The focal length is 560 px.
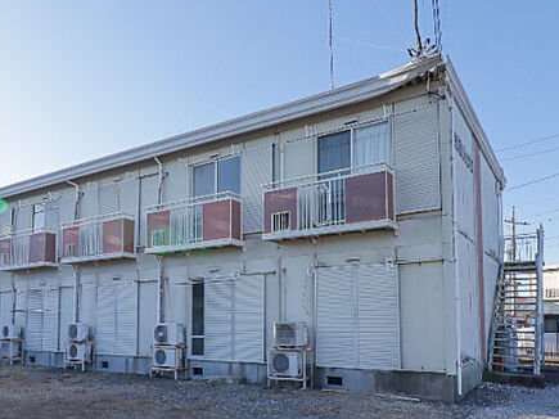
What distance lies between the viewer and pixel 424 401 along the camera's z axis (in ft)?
33.1

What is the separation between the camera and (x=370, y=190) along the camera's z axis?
1100 centimetres

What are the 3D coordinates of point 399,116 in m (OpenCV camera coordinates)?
(2.43, -1.89, 11.54)

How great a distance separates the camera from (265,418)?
27.1 ft

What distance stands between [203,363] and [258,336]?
1839mm

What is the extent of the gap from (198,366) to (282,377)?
9.49 ft

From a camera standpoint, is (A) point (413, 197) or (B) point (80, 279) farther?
(B) point (80, 279)

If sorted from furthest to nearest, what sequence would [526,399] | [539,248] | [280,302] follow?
[539,248], [280,302], [526,399]

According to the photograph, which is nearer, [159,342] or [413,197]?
[413,197]

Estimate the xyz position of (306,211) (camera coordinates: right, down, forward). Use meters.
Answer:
(0.57, 0.04, 11.81)

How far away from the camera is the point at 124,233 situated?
15.0 metres

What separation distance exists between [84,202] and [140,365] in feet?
18.0

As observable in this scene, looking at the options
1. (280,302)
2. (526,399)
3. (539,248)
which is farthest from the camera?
(539,248)

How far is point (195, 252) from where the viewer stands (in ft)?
45.8

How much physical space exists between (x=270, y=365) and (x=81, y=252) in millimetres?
7130

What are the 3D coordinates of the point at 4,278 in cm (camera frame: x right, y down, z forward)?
(-962, 240, 1900)

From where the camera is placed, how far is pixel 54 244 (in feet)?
56.3

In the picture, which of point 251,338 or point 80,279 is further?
point 80,279

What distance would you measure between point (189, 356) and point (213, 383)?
4.59ft

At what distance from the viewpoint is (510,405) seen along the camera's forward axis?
982 cm

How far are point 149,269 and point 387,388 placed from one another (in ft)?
23.7

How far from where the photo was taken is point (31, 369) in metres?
15.9

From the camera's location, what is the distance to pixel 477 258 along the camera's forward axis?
525 inches
